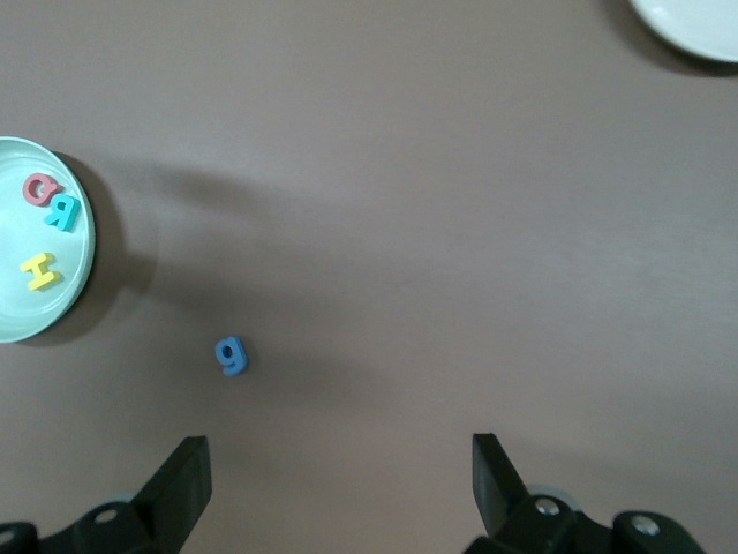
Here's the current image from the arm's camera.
(1) how far away is the mint green plate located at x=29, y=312 from the camera in this shot
Reply in plain English.
Solution: 43.3 cm from the camera.
(2) Do we move right or left to line up with the mint green plate? Reply in plain English.
Solution: That's left.
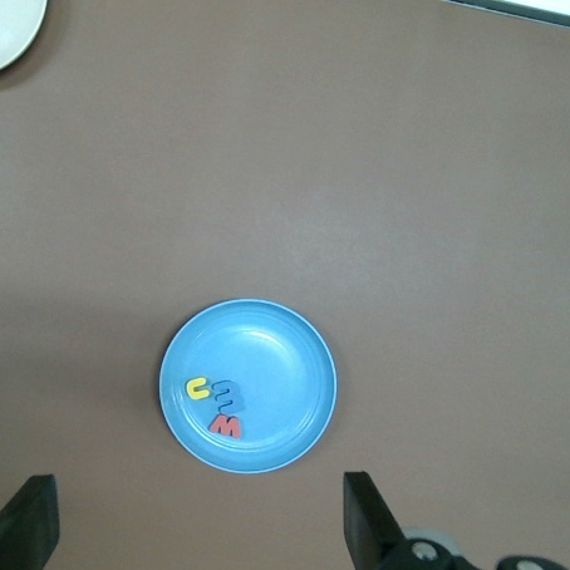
(3) how far away is the sky blue plate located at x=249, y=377 from the camera in this shot
Reply in plain English.
Solution: 55.8 cm from the camera.
(4) Do we move right or left to line up with the sky blue plate? Reply in plain English.
Solution: That's right.
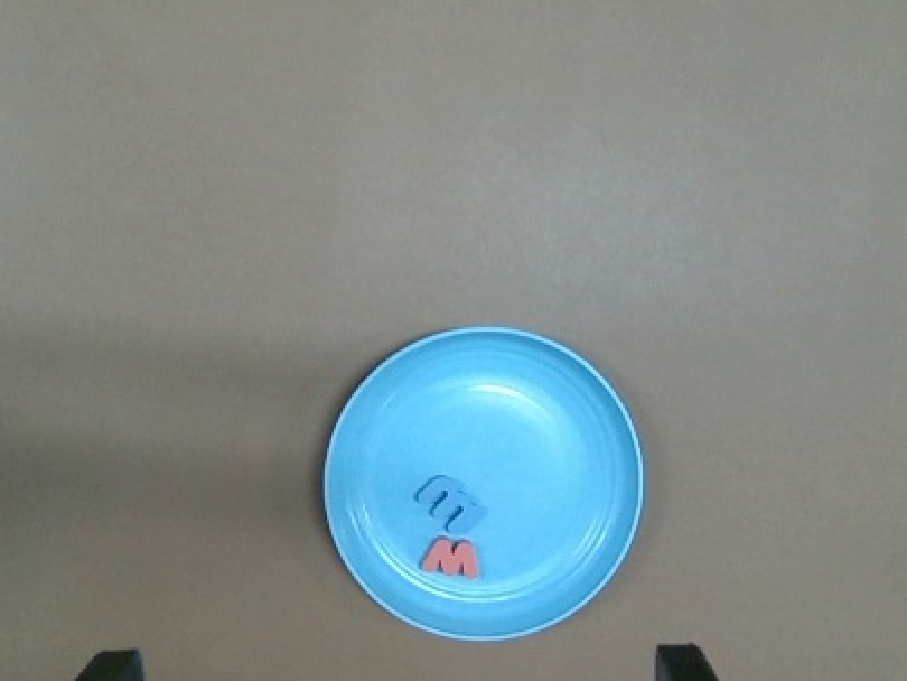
(5) how far away is the sky blue plate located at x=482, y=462 from the camera in this shot
Reply in plain English.
Solution: 55.2 cm from the camera.
(6) Do we move right or left to line up with the sky blue plate? Reply in plain English.
Solution: That's right.
